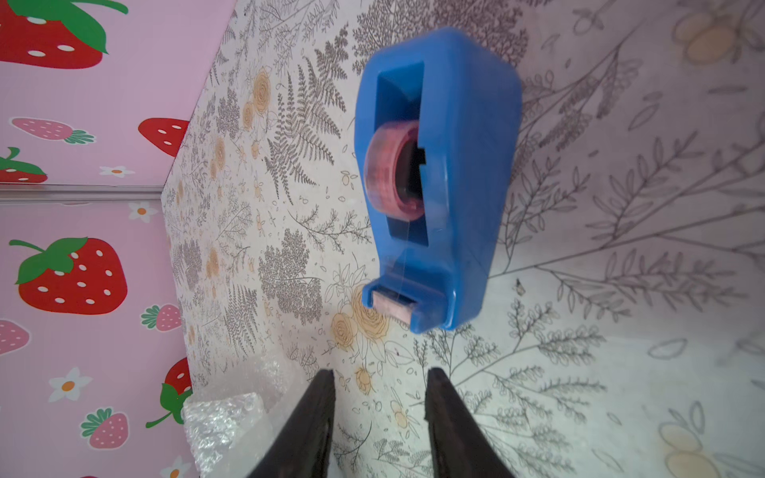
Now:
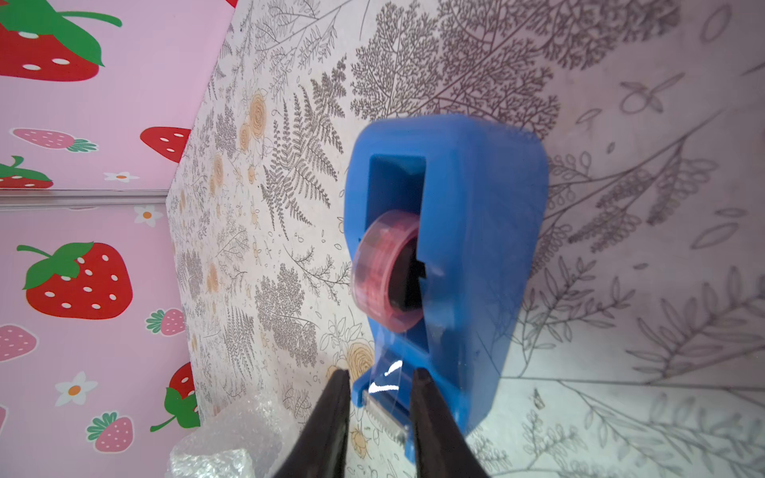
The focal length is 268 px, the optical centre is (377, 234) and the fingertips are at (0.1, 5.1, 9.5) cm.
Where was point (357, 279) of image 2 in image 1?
[368, 180]
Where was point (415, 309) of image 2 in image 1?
[416, 199]
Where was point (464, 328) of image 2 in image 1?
[458, 211]
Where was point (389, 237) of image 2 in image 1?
[392, 138]
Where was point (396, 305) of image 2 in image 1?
[400, 196]
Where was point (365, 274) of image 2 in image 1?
[374, 173]
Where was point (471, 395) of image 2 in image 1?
[463, 283]
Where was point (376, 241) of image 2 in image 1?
[381, 144]
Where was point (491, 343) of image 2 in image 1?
[479, 251]
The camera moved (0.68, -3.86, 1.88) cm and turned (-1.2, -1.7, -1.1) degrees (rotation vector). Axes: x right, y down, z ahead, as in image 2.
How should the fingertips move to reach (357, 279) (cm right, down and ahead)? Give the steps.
Match in image 1: (368, 180)
Lens distortion: small
With the camera's turn undone = (368, 180) rotated by (1.2, 1.7, 1.1) degrees = (377, 174)
Disparity in y = 174 - 279 = -105 px
Pixels from centre = 174 - 234 = -60 px
Depth = (focal length * move down - pixels from centre * move ahead) / disparity = (268 * (-3.86) - (-60) * 1.88) / (-105) = (-1034.48 - (-112.8)) / (-105) = -921.68 / (-105) = 8.8 cm
Right of the camera = (x - centre x) * depth / focal length = (357 - 377) * 8.8 / 268 = -0.7 cm
Down from the camera = (y - centre y) * depth / focal length = (279 - 234) * 8.8 / 268 = 1.5 cm
Offset = (right, down, depth) - fingertips = (-0.7, 1.5, 8.8) - (0.1, 5.1, 9.5) = (-0.8, -3.6, -0.7) cm
Would the fingertips close on that exact spot? no
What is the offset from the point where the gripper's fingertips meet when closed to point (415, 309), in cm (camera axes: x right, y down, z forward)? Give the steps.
Match in image 1: (416, 199)
Lens distortion: small
With the camera's turn undone = (416, 199) rotated by (1.2, 1.7, 1.1) degrees = (425, 194)
Disparity in y = 194 - 309 = -115 px
Pixels from centre = 194 - 234 = -40 px
Depth = (focal length * move down - pixels from centre * move ahead) / disparity = (268 * (-3.86) - (-40) * 1.88) / (-115) = (-1034.48 - (-75.2)) / (-115) = -959.28 / (-115) = 8.3 cm
Right of the camera = (x - centre x) * depth / focal length = (415 - 377) * 8.3 / 268 = 1.2 cm
Down from the camera = (y - centre y) * depth / focal length = (309 - 234) * 8.3 / 268 = 2.3 cm
Offset = (right, down, depth) - fingertips = (1.2, 2.3, 8.3) - (0.1, 5.1, 9.5) = (1.1, -2.8, -1.2) cm
Would the fingertips close on that exact spot? no
